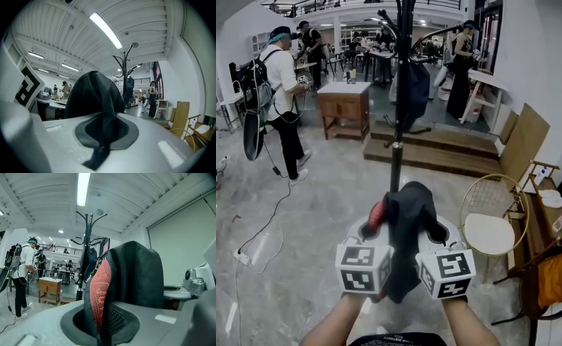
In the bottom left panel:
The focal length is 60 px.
Relative to the camera, the surface at column 118, row 230 sits at a depth of 8.5 ft.
The distance between the camera and the coat rack at column 85, row 250 comes out to 1.7 ft.
The surface at column 126, row 229 appears at a camera distance of 7.8 ft.
The range from the camera to the surface at column 52, row 294 is 4.1 ft.
Measured point to point, the surface at column 118, row 230 and the surface at column 52, row 294 are 10.4 ft apart.
The z-distance from the camera to the surface at column 46, row 304 is 3.4 ft.
